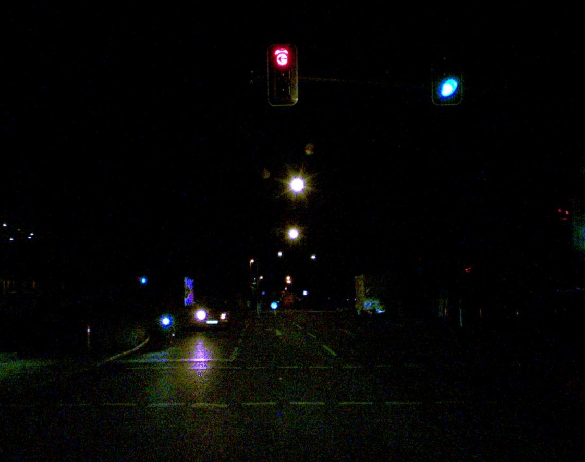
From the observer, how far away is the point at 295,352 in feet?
45.8

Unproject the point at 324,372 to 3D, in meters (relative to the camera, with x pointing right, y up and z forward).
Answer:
(0.64, -2.86, 10.12)

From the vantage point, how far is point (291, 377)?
372 inches

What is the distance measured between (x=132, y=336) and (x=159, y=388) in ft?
23.9

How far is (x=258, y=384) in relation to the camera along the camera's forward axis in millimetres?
8747

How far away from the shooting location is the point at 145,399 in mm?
7544

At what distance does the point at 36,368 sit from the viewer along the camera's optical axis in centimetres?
1034

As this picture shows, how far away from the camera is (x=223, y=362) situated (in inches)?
468

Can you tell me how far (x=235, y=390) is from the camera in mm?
8223

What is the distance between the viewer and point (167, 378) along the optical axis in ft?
31.2

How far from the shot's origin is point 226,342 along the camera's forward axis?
16856mm

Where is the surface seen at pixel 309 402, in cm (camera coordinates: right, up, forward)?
(24, -245, 710)

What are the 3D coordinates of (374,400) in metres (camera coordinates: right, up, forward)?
(1.20, -2.46, 7.26)

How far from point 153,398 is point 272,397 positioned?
73.7 inches
